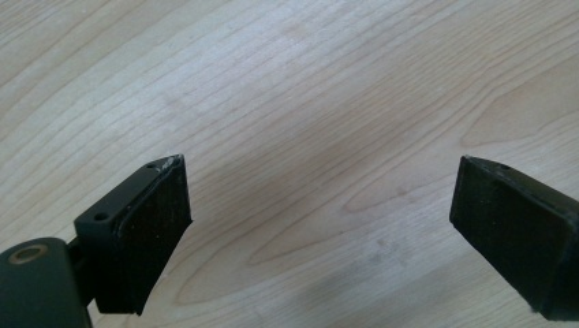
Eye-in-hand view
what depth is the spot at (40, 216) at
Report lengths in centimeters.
13.2 centimeters
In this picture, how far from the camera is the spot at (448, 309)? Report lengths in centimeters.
14.0 centimeters
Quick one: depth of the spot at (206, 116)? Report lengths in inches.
5.0 inches
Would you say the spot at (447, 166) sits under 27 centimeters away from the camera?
Yes
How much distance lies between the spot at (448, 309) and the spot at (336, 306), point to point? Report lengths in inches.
2.1 inches
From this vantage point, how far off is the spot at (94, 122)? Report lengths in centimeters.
12.7 centimeters
